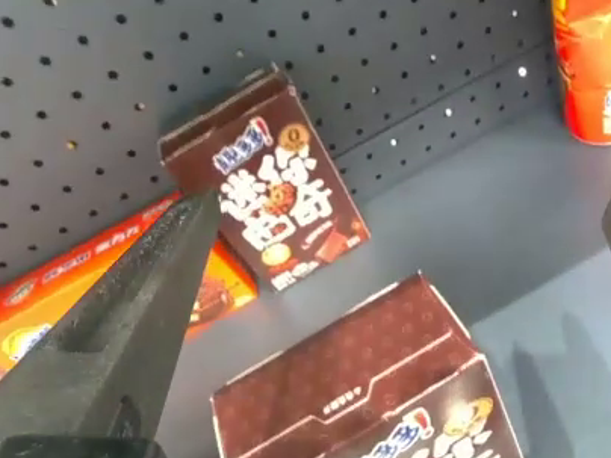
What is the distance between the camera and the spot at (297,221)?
37.0 cm
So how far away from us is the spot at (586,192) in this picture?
35.0 cm
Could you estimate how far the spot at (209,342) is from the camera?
40.3 cm
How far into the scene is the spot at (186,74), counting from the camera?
33.7 cm
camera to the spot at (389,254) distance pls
38.8 cm
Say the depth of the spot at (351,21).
34.4 cm
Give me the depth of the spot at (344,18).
34.2 cm
